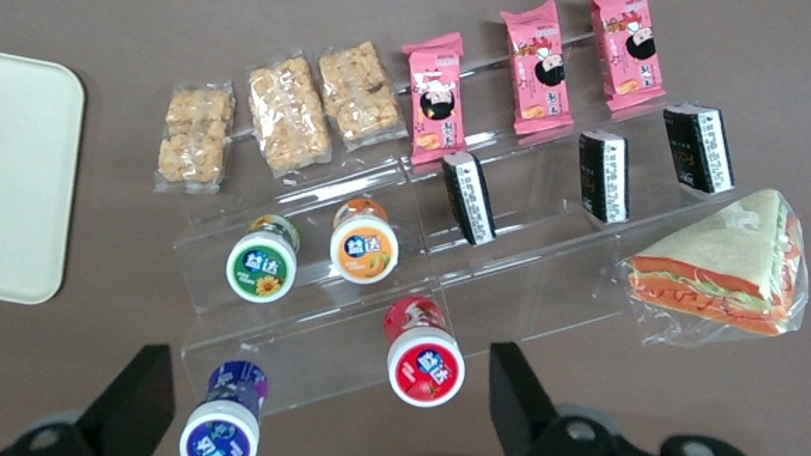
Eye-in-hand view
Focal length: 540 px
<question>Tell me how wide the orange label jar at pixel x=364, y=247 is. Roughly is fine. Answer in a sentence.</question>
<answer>It's about 0.05 metres across.</answer>
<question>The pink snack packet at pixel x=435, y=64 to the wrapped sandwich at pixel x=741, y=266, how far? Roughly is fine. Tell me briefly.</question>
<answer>Just about 0.30 metres.</answer>
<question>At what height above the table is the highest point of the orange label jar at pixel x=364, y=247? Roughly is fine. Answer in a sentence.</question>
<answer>Its top is 0.16 metres up.</answer>
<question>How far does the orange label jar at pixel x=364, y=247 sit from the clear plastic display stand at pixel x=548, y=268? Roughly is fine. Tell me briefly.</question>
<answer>Approximately 0.25 metres.</answer>
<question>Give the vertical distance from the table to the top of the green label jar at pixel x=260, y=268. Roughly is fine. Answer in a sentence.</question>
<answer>It reaches 0.17 metres.</answer>
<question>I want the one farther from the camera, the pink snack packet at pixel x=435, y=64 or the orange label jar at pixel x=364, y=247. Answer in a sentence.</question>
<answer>The pink snack packet, it's more distant.</answer>
